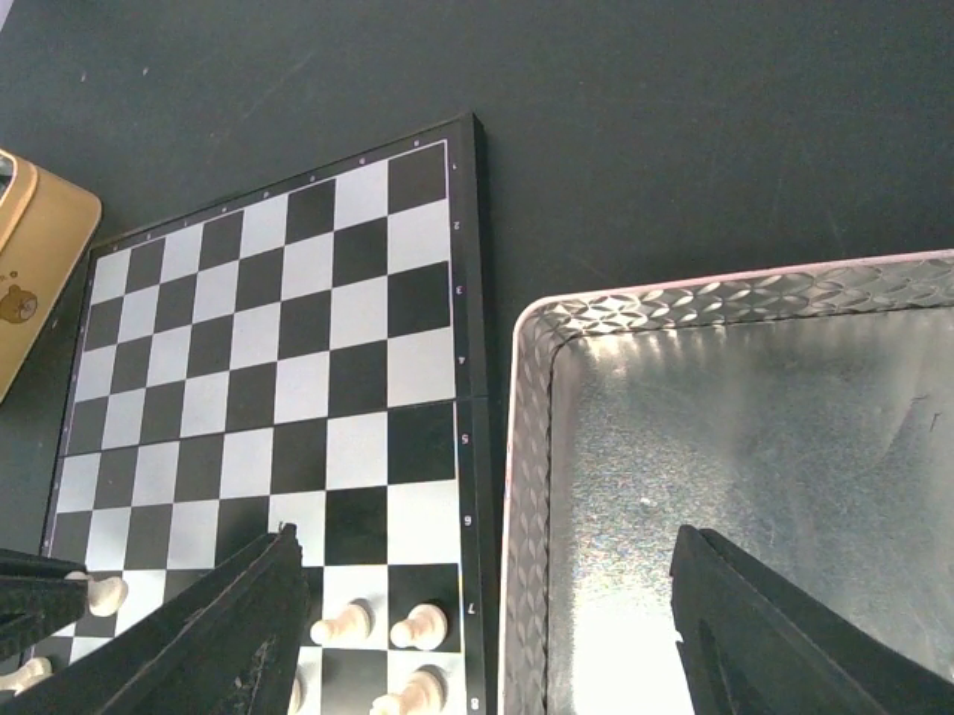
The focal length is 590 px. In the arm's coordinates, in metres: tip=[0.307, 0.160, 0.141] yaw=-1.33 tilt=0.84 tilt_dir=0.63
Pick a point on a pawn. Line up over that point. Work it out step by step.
Pawn: at (422, 632)
Where the gripper would land: (625, 552)
Error right in the picture ≈ -0.070 m
Error up in the picture ≈ -0.028 m
Picture right, in the arm's axes = (cos(yaw), sin(yaw)) = (cos(-1.33), sin(-1.33)) = (0.238, -0.971)
Picture up, in the arm's axes = (-sin(yaw), cos(yaw)) = (0.971, 0.238)
Move = error right × picture right + error up × picture up = -0.070 × (0.238, -0.971) + (-0.028) × (0.971, 0.238) = (-0.044, 0.061) m
Target = tip + move = (0.307, 0.160) + (-0.044, 0.061) = (0.263, 0.221) m
Distance to move = √((-0.044)² + 0.061²) = 0.075 m
Lined up before the move (within 0.02 m)? 0.075 ≥ 0.02, so no
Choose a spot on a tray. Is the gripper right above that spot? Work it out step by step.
Tray: at (769, 408)
Where the gripper would land: (625, 552)
Error right in the picture ≈ 0.053 m
Error up in the picture ≈ 0.048 m
Picture right, in the arm's axes = (cos(yaw), sin(yaw)) = (cos(-1.33), sin(-1.33)) = (0.238, -0.971)
Picture up, in the arm's axes = (-sin(yaw), cos(yaw)) = (0.971, 0.238)
Move = error right × picture right + error up × picture up = 0.053 × (0.238, -0.971) + 0.048 × (0.971, 0.238) = (0.059, -0.040) m
Target = tip + move = (0.307, 0.160) + (0.059, -0.040) = (0.366, 0.120) m
Distance to move = √(0.059² + (-0.040)²) = 0.071 m
Lined up (within 0.02 m)? 0.071 ≥ 0.02, so no
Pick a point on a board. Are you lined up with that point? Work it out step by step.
Board: at (279, 364)
Where the gripper would land: (625, 552)
Error right in the picture ≈ -0.157 m
Error up in the picture ≈ 0.086 m
Picture right, in the arm's axes = (cos(yaw), sin(yaw)) = (cos(-1.33), sin(-1.33)) = (0.238, -0.971)
Picture up, in the arm's axes = (-sin(yaw), cos(yaw)) = (0.971, 0.238)
Move = error right × picture right + error up × picture up = -0.157 × (0.238, -0.971) + 0.086 × (0.971, 0.238) = (0.046, 0.173) m
Target = tip + move = (0.307, 0.160) + (0.046, 0.173) = (0.353, 0.333) m
Distance to move = √(0.046² + 0.173²) = 0.179 m
Lined up (within 0.02 m)? 0.179 ≥ 0.02, so no
